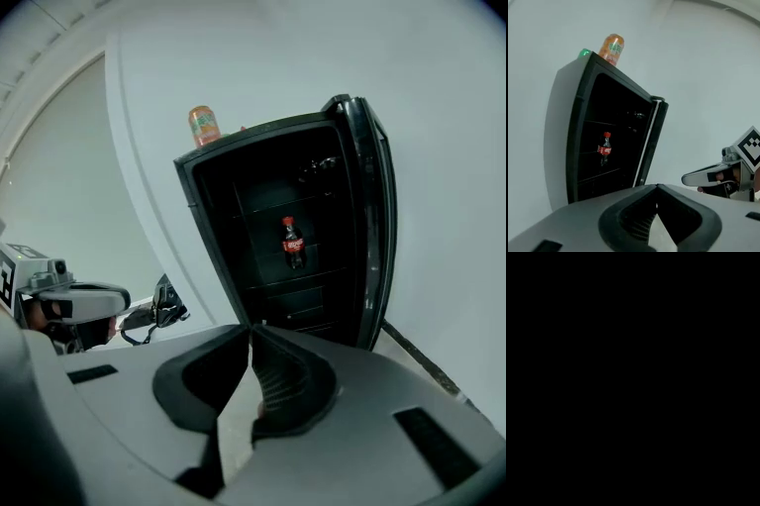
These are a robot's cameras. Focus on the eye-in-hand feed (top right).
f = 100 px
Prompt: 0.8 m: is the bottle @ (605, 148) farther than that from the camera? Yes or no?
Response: no

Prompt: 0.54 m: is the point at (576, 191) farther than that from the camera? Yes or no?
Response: no

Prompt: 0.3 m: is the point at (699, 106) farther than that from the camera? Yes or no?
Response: yes

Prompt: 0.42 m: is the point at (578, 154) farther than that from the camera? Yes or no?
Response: no

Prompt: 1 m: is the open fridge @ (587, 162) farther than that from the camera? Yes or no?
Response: no

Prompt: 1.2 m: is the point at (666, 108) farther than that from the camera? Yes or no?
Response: no

